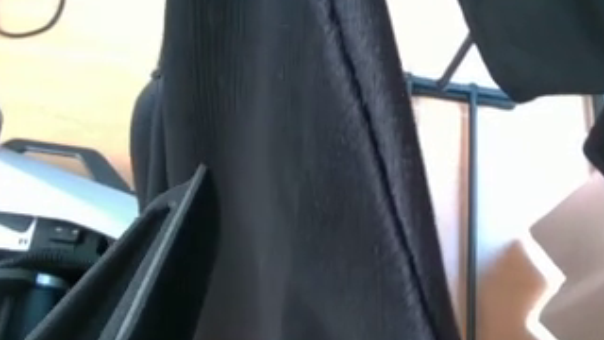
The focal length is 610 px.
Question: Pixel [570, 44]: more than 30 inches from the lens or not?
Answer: No

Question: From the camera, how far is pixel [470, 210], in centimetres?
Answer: 137.7 centimetres

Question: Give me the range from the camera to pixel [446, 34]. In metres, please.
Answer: 1.607 metres

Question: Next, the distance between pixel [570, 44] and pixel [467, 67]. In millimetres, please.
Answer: 922 millimetres

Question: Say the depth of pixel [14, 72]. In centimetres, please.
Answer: 137.6 centimetres

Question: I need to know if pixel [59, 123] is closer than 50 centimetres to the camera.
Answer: No

